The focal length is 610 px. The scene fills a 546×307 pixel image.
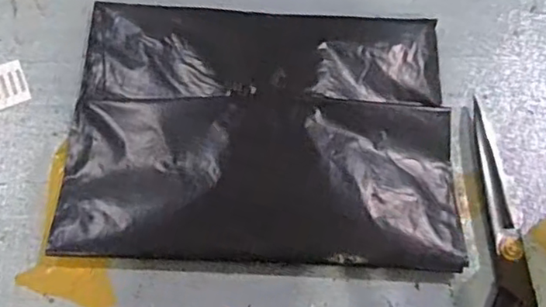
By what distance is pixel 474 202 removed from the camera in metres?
0.438

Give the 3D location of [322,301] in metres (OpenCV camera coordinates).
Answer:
(0.033, 0.099, 0.410)

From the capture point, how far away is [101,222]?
423 millimetres

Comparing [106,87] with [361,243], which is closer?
[361,243]

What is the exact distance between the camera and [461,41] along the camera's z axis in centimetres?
48.9

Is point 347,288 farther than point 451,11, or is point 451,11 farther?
point 451,11

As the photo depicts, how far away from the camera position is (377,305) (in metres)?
0.412

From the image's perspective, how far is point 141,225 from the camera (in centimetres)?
42.2

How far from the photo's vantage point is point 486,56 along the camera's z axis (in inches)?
19.07

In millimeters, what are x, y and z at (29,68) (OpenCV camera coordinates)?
(-189, -66, 474)

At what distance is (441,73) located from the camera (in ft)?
1.567

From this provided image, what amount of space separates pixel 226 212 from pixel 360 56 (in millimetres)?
155

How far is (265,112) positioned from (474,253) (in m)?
0.177

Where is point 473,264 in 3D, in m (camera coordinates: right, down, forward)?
(0.139, 0.077, 0.422)

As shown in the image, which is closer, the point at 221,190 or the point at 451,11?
the point at 221,190

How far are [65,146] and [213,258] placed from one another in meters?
0.139

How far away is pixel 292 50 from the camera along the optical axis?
45.3 centimetres

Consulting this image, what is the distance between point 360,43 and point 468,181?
131 mm

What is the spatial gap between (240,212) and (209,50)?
12.8 centimetres

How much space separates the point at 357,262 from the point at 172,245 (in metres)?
0.128

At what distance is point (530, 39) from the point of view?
495 mm
